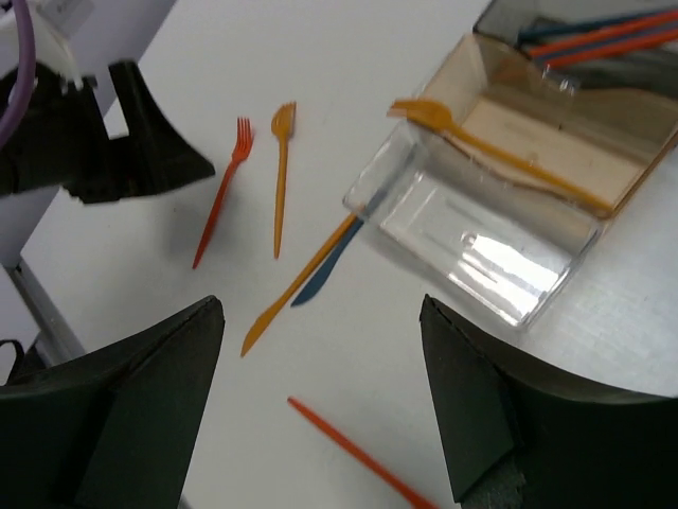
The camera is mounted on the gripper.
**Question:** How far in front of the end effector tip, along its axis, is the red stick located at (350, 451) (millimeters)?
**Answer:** 10 millimeters

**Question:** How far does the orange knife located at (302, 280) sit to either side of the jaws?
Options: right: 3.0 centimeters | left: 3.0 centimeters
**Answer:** left: 3.0 centimeters

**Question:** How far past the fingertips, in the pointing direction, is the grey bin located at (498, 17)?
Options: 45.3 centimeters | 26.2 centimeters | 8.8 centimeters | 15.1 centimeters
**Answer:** 26.2 centimeters

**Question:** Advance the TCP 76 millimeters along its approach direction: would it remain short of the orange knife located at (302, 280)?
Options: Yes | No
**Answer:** Yes

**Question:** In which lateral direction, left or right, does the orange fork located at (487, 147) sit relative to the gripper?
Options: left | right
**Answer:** right

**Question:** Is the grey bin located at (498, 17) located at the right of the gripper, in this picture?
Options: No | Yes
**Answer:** Yes

